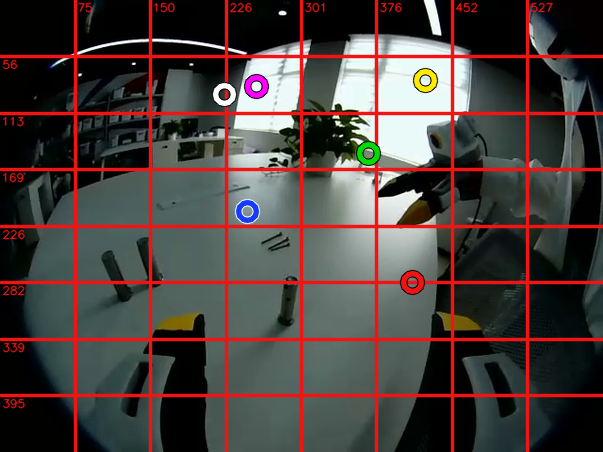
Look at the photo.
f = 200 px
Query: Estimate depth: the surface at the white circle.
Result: 3.68 metres from the camera.
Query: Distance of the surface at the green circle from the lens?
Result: Somewhere near 2.35 metres.
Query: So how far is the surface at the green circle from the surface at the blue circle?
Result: It's about 2.29 metres.
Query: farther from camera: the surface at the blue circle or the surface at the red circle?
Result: Farther: the surface at the blue circle
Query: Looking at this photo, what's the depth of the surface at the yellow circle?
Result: 1.64 metres from the camera.
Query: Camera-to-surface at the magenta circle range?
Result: Around 3.13 metres.
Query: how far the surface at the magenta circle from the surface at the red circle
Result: Estimated: 4.33 metres.
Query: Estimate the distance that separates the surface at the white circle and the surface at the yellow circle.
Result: 4.36 metres or so.
